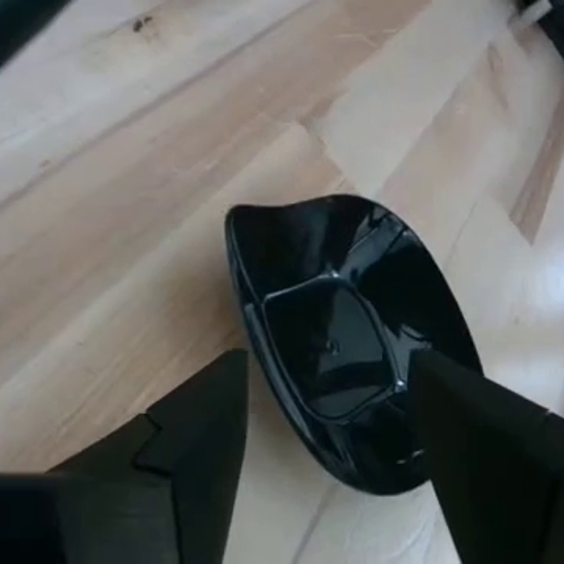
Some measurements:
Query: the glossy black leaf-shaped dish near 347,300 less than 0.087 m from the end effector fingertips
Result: Yes.
